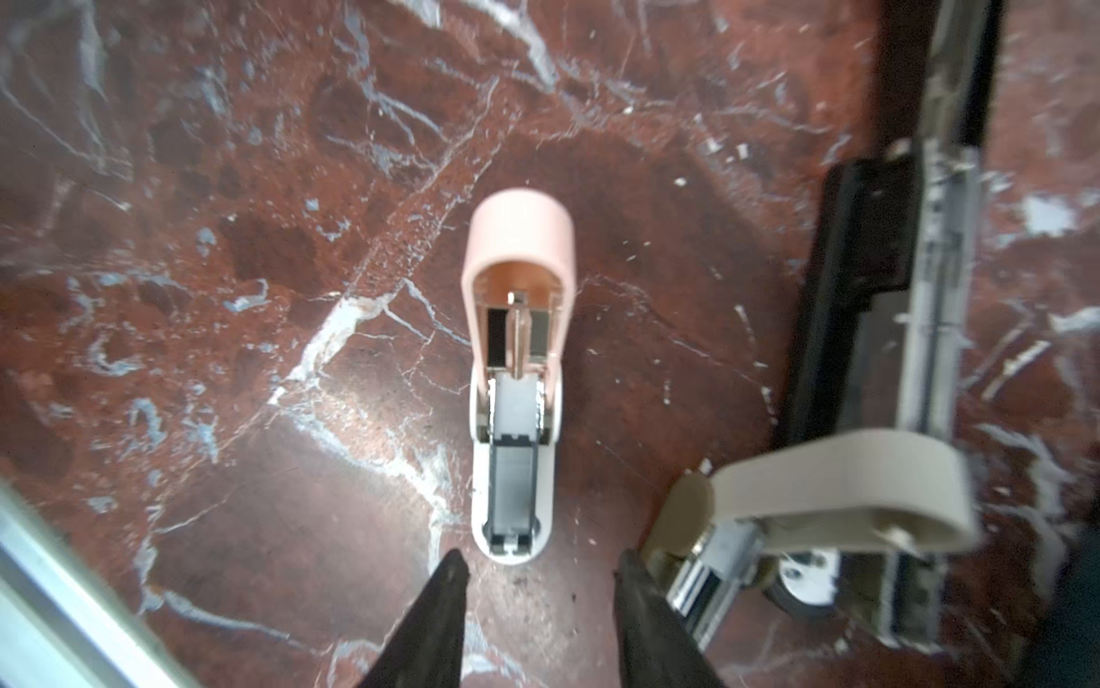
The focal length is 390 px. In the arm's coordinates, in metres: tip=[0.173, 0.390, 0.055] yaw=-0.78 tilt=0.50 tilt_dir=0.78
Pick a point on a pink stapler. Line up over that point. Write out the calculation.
Pink stapler: at (517, 356)
Where the gripper would land: (531, 519)
Error right in the picture ≈ -0.004 m
Error up in the picture ≈ 0.048 m
Picture right, in the arm's axes = (cos(yaw), sin(yaw)) = (cos(-0.78), sin(-0.78)) = (0.711, -0.703)
Picture up, in the arm's axes = (-sin(yaw), cos(yaw)) = (0.703, 0.711)
Move = error right · picture right + error up · picture up = -0.004 · (0.711, -0.703) + 0.048 · (0.703, 0.711) = (0.031, 0.037) m
New position = tip + move = (0.173, 0.390) + (0.031, 0.037) = (0.204, 0.427) m
Length of the move = √(0.031² + 0.037²) = 0.048 m
Lined up to begin with (within 0.02 m)? 0.048 ≥ 0.02, so no
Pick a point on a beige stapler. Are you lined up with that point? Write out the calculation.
Beige stapler: at (835, 483)
Where the gripper would land: (531, 519)
Error right in the picture ≈ 0.066 m
Error up in the picture ≈ 0.022 m
Picture right, in the arm's axes = (cos(yaw), sin(yaw)) = (cos(-0.78), sin(-0.78)) = (0.711, -0.703)
Picture up, in the arm's axes = (-sin(yaw), cos(yaw)) = (0.703, 0.711)
Move = error right · picture right + error up · picture up = 0.066 · (0.711, -0.703) + 0.022 · (0.703, 0.711) = (0.062, -0.031) m
New position = tip + move = (0.173, 0.390) + (0.062, -0.031) = (0.235, 0.359) m
Length of the move = √(0.062² + (-0.031)²) = 0.069 m
Lined up (within 0.02 m)? 0.069 ≥ 0.02, so no
